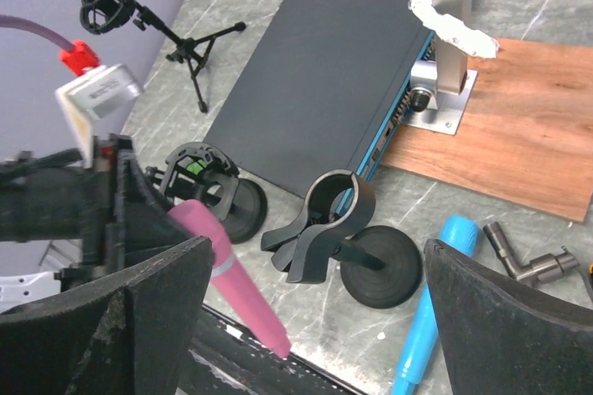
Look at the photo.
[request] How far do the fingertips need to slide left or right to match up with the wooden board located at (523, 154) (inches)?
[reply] right 10 in
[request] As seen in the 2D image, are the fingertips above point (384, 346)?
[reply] yes
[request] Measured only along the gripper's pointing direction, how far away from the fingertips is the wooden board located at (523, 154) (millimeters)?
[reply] 250 mm
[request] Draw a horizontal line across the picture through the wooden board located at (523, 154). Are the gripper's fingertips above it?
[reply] no
